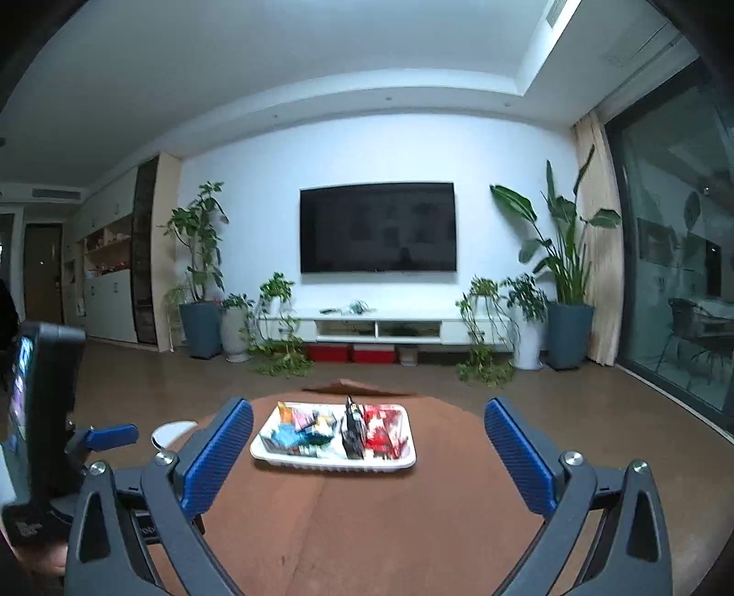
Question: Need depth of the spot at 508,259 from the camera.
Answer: about 199.8 centimetres

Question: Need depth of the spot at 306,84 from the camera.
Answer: about 169.0 centimetres

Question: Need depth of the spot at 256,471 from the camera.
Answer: about 38.7 centimetres

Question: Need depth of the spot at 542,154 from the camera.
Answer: about 181.6 centimetres

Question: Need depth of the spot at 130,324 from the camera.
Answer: about 225.5 centimetres

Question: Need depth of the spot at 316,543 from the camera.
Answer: about 26.1 centimetres

